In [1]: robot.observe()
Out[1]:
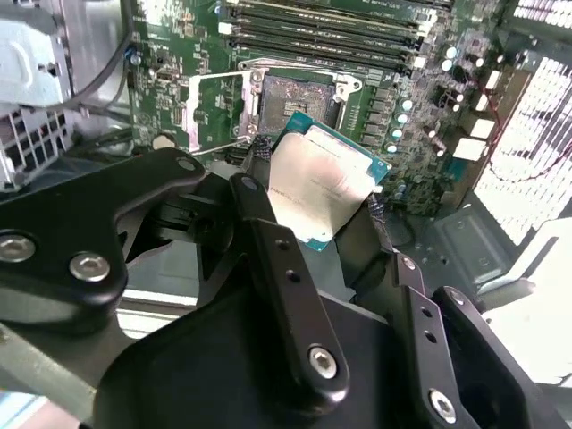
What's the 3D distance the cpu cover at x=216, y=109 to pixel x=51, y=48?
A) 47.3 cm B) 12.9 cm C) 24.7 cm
B
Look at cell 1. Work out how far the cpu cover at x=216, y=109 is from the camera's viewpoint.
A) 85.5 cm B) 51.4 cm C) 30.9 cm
C
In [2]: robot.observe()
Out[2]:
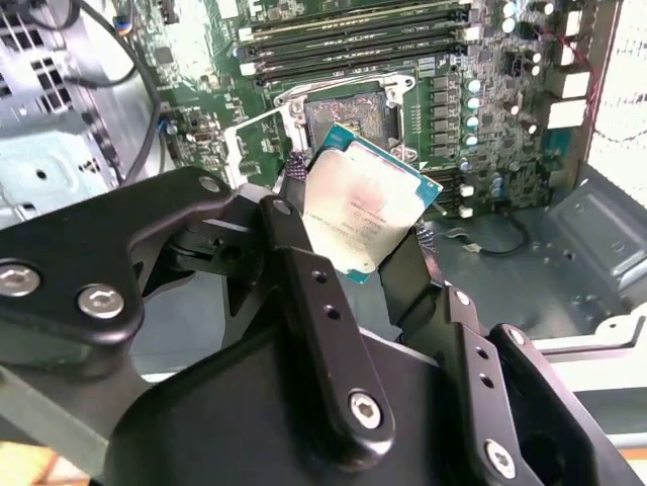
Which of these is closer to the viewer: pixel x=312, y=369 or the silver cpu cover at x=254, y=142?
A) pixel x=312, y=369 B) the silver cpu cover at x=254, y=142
A
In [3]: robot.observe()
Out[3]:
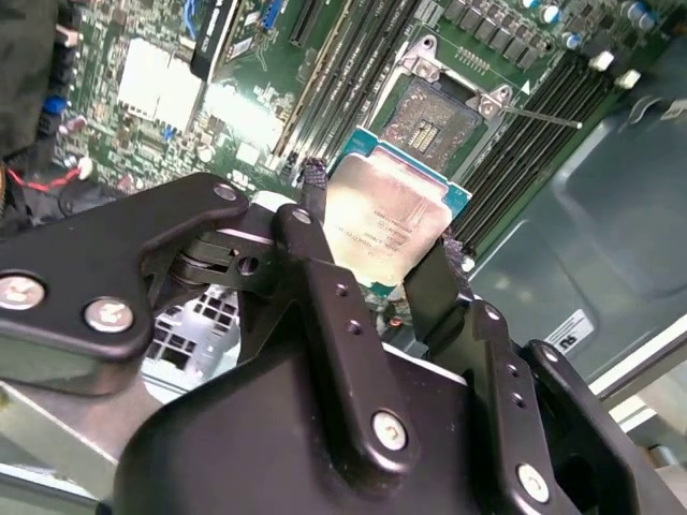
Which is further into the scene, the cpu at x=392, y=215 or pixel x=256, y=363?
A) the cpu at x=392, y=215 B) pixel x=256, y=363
A
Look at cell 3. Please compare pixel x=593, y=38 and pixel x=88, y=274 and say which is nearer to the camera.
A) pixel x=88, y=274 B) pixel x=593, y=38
A
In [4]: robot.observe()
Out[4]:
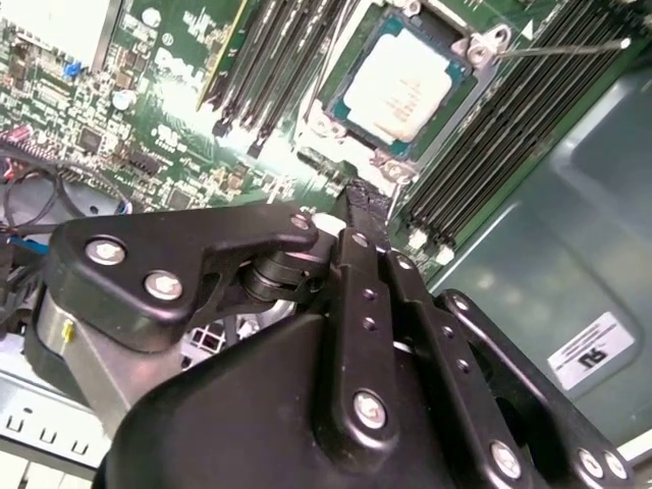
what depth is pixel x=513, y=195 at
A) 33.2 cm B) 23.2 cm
B
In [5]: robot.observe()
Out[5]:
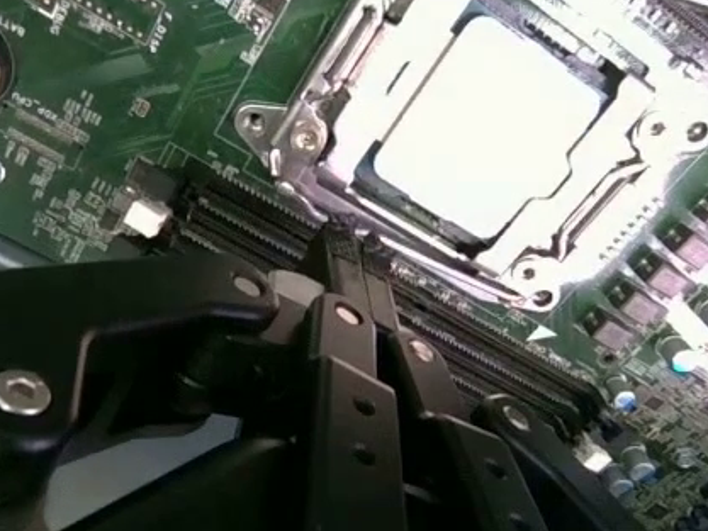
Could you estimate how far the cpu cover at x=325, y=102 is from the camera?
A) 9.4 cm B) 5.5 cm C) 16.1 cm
C
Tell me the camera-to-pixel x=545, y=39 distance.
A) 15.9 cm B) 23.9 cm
A
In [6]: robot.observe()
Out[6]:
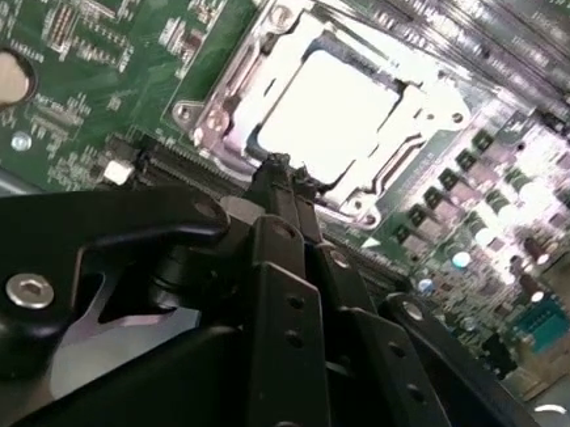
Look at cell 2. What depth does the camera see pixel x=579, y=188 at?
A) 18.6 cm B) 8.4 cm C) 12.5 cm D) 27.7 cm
D
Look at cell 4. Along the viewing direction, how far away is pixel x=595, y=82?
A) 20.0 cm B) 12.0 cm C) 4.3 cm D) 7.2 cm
A
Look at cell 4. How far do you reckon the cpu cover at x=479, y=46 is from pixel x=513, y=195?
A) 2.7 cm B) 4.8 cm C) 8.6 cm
C
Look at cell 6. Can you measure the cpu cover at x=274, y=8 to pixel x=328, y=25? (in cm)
2.0 cm.
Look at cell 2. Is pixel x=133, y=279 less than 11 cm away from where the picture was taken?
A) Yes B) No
A
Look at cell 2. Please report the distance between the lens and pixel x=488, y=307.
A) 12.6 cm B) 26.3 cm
B
